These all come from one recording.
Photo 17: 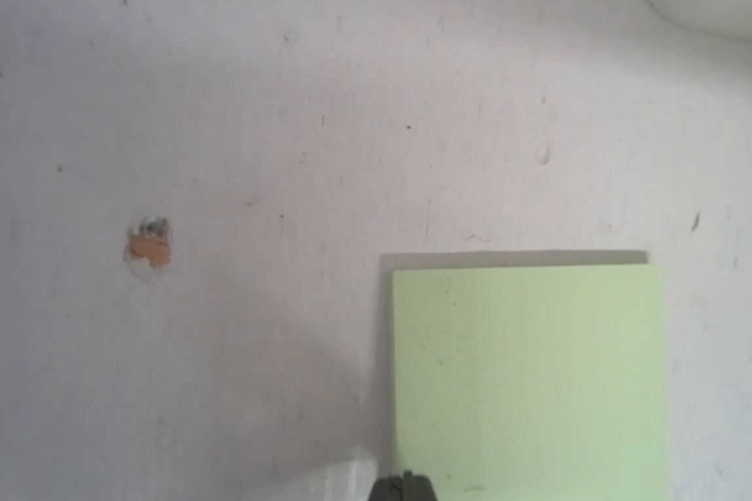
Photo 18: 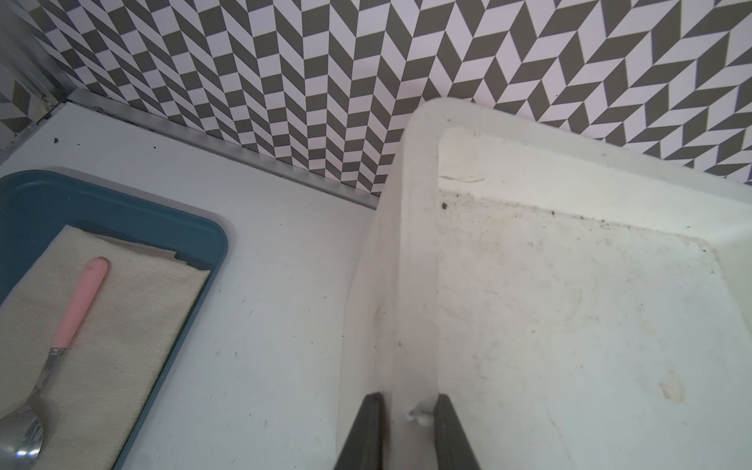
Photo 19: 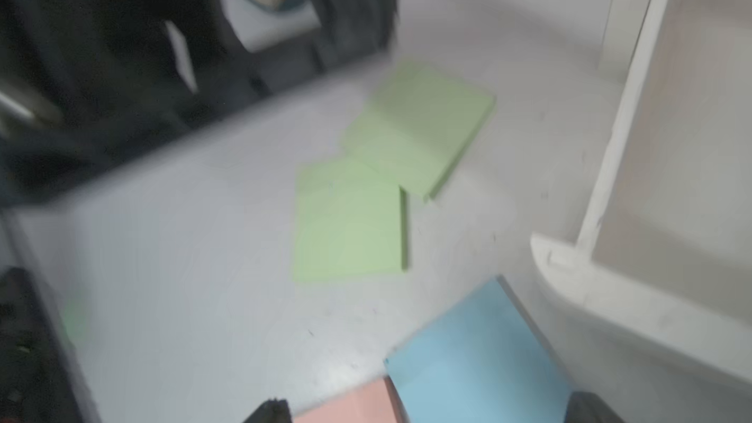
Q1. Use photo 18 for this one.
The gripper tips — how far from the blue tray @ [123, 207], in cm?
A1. 39.7 centimeters.

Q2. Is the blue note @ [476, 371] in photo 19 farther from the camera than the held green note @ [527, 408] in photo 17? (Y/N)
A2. Y.

